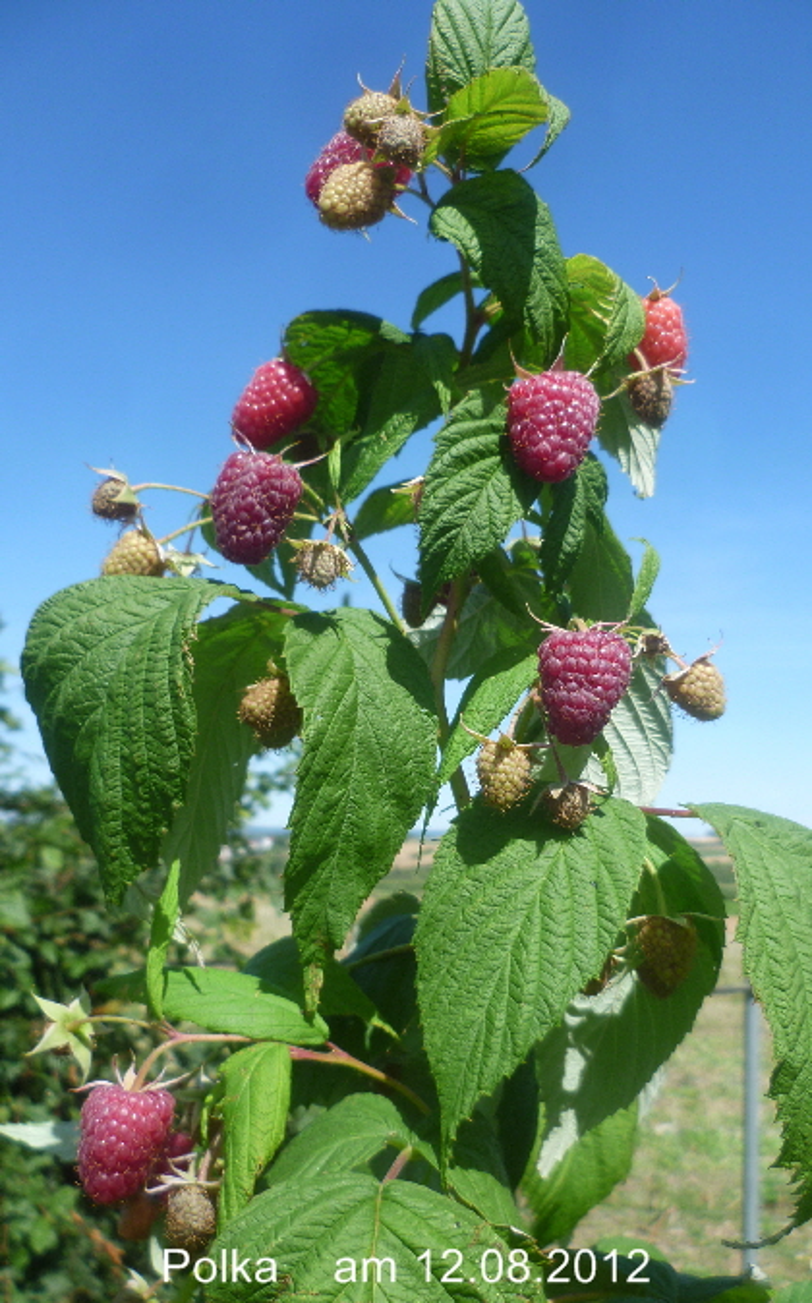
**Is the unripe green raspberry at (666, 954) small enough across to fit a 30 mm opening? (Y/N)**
Y

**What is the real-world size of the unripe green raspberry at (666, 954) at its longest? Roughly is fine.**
My estimate is 18 mm.

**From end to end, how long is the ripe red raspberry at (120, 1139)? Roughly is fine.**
Maybe 27 mm.

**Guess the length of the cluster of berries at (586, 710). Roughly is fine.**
close to 56 mm

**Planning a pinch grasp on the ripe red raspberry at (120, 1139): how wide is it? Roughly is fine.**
I'd estimate 18 mm.

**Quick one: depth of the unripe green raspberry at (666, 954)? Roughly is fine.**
I'd say 337 mm.

